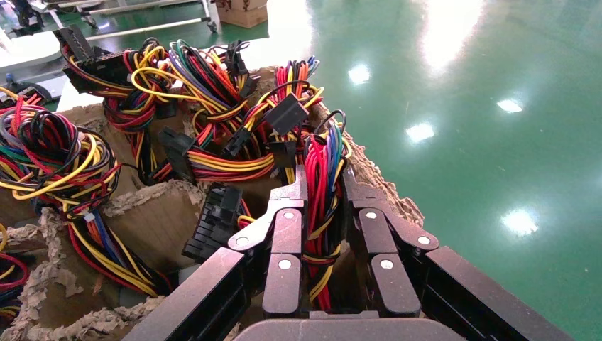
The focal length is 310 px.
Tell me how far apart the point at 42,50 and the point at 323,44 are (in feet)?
5.907

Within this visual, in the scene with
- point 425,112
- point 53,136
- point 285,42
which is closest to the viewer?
point 53,136

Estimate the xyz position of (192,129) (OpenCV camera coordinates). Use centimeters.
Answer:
(-9.1, -3.7, 25.4)

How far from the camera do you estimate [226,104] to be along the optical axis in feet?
0.767

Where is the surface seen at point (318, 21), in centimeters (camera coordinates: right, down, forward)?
(13.2, -131.6, 266.4)

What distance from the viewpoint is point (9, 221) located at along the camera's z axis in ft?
0.890

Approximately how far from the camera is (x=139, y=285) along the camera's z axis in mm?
229

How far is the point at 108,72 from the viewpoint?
227 mm

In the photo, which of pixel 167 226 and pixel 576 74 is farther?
pixel 576 74

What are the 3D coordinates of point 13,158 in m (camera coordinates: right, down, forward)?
(-0.138, -0.007, 0.146)

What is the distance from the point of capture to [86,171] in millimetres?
161

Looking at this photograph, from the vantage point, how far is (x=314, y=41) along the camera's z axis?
2.395 meters

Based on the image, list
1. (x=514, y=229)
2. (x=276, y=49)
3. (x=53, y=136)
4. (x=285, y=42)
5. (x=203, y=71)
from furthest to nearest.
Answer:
(x=285, y=42), (x=514, y=229), (x=276, y=49), (x=203, y=71), (x=53, y=136)

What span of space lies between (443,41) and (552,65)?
71.9cm

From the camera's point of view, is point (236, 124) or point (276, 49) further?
point (276, 49)

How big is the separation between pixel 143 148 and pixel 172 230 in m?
0.080

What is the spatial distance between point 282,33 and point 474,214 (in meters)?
2.021

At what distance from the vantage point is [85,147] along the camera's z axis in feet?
0.560

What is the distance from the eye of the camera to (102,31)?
2759 mm

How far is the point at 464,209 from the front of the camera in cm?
128.3

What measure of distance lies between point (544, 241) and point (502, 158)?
1.477ft

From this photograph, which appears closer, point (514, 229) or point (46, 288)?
point (46, 288)

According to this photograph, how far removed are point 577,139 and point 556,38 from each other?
1.247 meters
